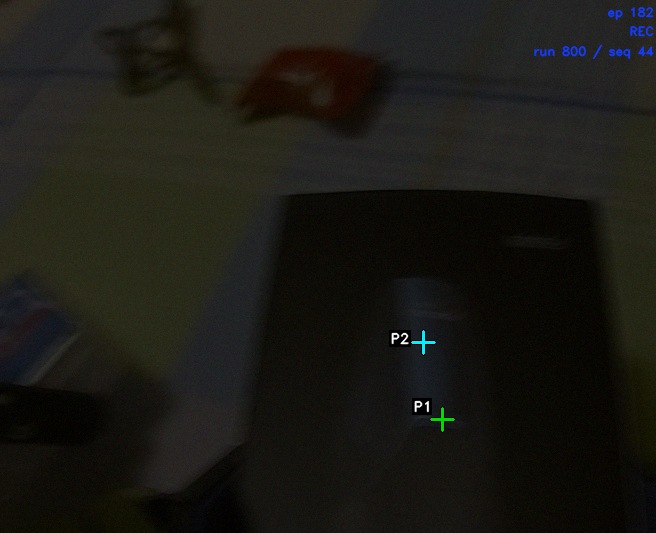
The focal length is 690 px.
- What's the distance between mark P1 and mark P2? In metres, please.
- Approx. 0.016m
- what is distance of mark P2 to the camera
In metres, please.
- Approx. 0.129m
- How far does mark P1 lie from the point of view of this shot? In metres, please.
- Approx. 0.120m
